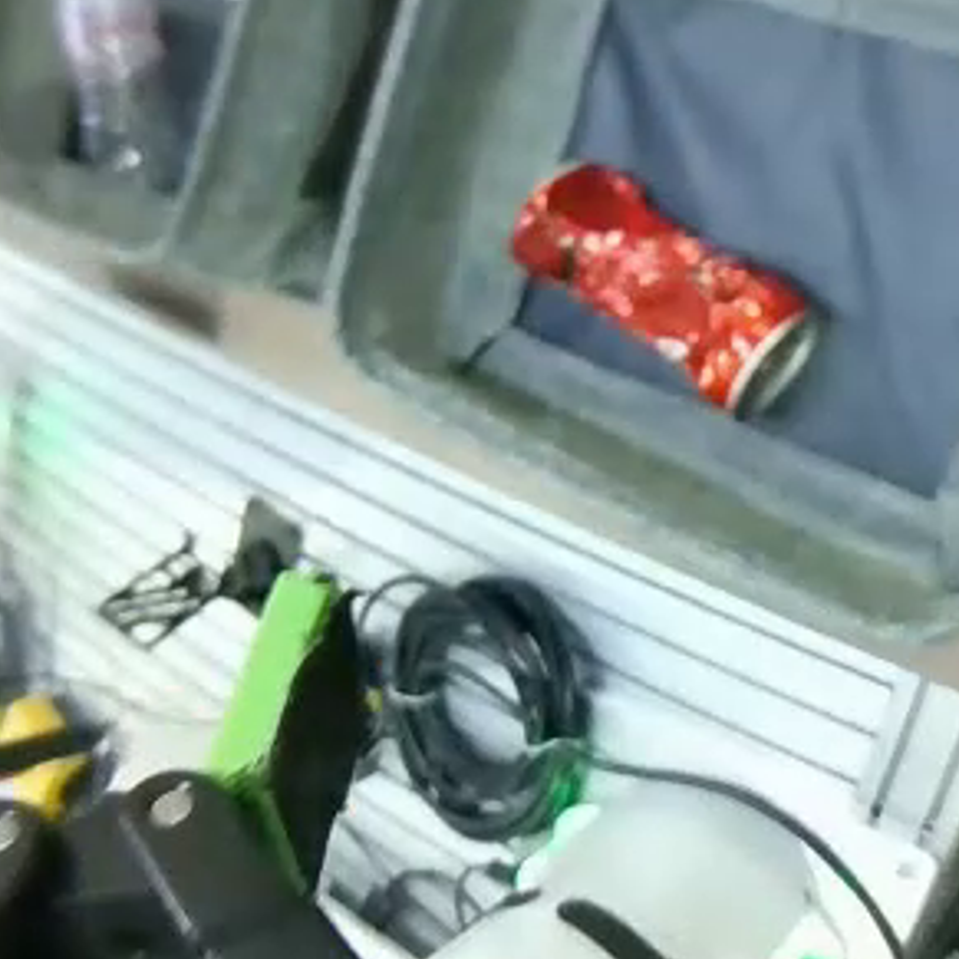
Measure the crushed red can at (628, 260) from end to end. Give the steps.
Actual size: about 12.4 cm
Edge pixels: (531, 195), (797, 373)
Size in pixels = sqrt((797 - 531)^2 + (373 - 195)^2) = 320 px
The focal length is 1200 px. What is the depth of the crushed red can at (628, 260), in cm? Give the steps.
Distance = focal length * actual size / size in pixels = 1200 * 12.4 / 320 = 46.5 cm
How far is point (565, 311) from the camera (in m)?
0.515
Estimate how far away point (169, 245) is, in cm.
47.8
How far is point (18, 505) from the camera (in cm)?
94.9
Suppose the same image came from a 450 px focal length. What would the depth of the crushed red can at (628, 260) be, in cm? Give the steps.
Distance = focal length * actual size / size in pixels = 450 * 12.4 / 320 = 17.4 cm
